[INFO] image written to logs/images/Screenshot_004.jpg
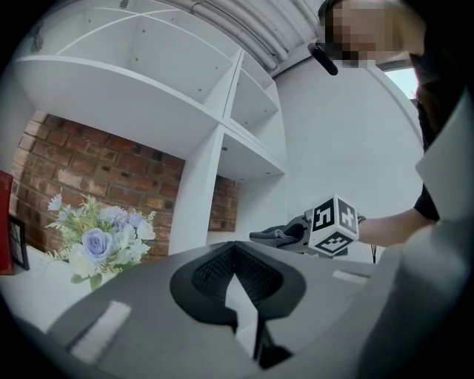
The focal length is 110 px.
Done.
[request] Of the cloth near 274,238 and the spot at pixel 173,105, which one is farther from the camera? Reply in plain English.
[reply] The cloth near 274,238 lies farther out.
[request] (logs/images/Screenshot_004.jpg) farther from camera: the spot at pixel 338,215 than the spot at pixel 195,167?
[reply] No
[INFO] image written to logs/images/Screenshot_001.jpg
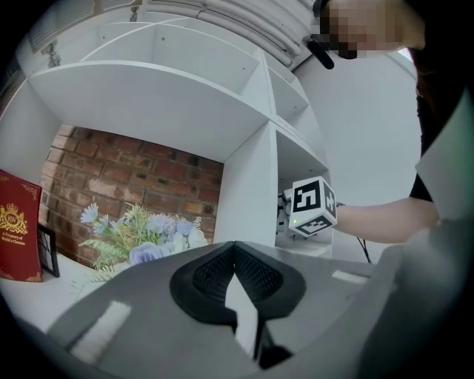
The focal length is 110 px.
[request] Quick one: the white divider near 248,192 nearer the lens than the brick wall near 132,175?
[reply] Yes
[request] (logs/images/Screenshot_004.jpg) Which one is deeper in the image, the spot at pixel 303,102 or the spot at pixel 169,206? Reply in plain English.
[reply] the spot at pixel 303,102
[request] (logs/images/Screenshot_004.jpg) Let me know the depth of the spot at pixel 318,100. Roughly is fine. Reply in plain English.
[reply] It's roughly 67 cm from the lens.
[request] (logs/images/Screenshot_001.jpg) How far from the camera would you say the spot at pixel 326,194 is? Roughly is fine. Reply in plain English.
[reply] It's 15 cm away.
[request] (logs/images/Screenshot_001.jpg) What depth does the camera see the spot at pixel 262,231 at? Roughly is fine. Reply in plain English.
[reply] 16 cm.
